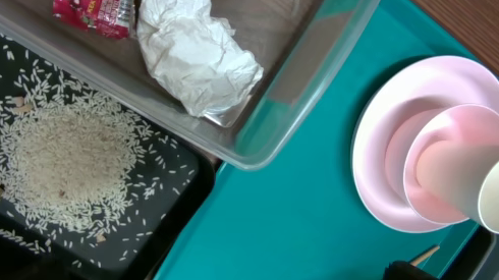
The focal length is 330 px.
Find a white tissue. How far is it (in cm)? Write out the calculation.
Position in the image: (209, 72)
Edges: (148, 67), (215, 18)
Apparent size = √((215 − 148)² + (67 − 18)²) = 83 px
Real size ≈ 6.5 cm
Depth = focal length × real size ÷ apparent size = 330 × 6.5 ÷ 83 = 25.8 cm
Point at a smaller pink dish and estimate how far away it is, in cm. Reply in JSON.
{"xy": [468, 124], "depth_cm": 33.2}
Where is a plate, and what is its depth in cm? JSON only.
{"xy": [446, 80], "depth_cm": 32.9}
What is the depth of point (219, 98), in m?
0.274
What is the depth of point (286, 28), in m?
0.304
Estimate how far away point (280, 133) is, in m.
0.230
